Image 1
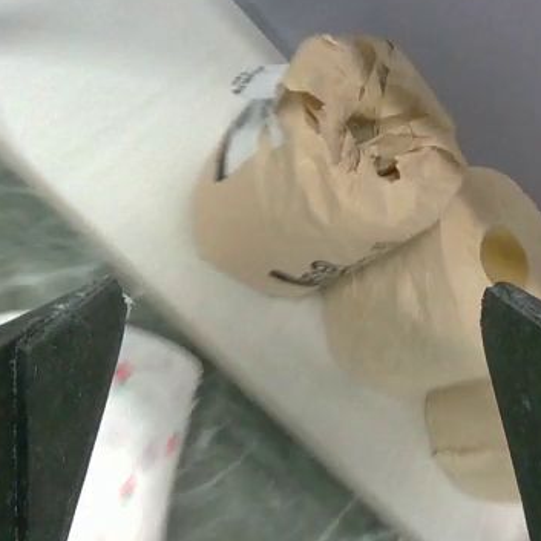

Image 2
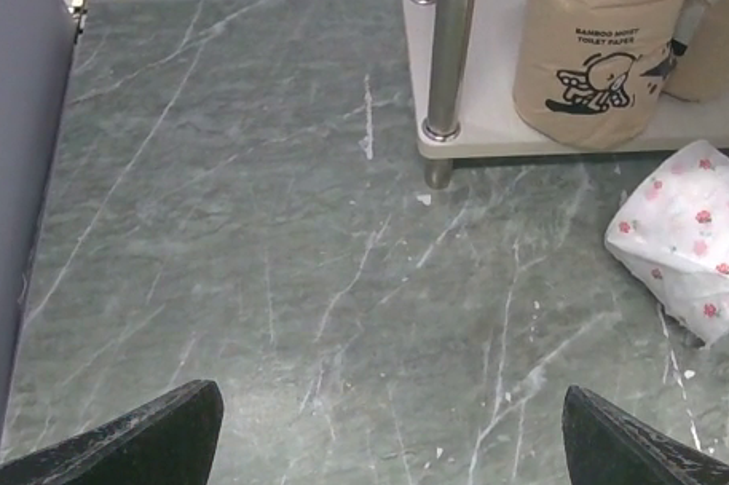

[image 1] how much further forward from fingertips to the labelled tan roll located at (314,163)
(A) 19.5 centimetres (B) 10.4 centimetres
B
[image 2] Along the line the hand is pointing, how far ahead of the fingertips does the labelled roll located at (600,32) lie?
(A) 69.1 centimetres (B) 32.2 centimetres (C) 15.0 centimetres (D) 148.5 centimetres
B
